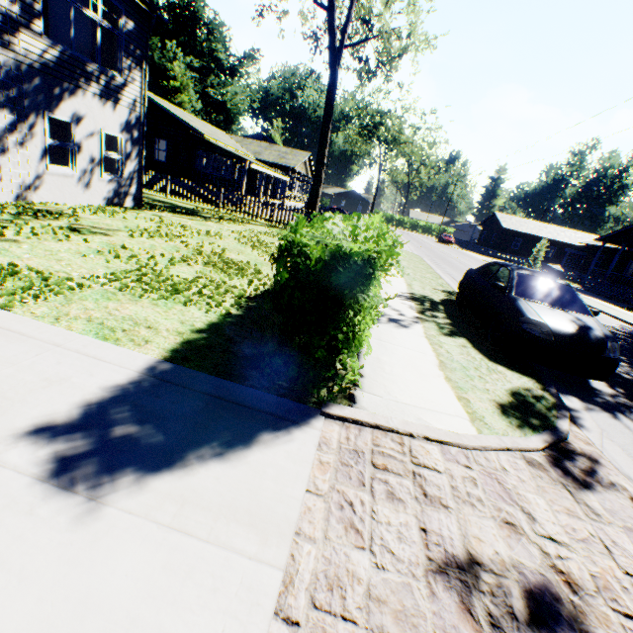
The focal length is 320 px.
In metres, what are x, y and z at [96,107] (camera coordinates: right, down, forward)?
(-7.31, -6.95, 10.51)

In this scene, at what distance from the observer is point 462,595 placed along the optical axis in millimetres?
1882

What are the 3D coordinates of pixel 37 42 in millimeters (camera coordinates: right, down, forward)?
(-7428, -7297, 8414)

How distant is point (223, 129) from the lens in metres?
63.8

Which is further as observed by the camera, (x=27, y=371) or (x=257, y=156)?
(x=257, y=156)

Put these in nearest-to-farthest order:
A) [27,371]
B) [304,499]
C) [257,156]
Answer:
[304,499] → [27,371] → [257,156]

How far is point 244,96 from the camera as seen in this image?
55344 mm

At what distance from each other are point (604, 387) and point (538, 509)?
4.93 metres

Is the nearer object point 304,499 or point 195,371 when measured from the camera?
point 304,499

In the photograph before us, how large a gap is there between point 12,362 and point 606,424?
23.5 feet

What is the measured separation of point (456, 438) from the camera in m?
3.22

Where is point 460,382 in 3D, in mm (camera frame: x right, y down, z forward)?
(2035, 930, 4477)

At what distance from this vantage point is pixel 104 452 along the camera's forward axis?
2.26m

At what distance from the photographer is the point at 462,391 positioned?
13.9ft

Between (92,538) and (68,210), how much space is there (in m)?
11.1

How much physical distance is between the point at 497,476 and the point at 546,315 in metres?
4.22

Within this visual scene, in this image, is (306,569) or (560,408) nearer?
(306,569)

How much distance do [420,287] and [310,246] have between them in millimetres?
8394

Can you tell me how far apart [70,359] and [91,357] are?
0.55 feet

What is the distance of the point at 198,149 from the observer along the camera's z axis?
80.7 ft

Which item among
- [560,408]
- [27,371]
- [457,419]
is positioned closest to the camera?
[27,371]

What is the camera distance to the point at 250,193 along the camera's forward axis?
34062mm

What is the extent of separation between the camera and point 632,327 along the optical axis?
1395cm
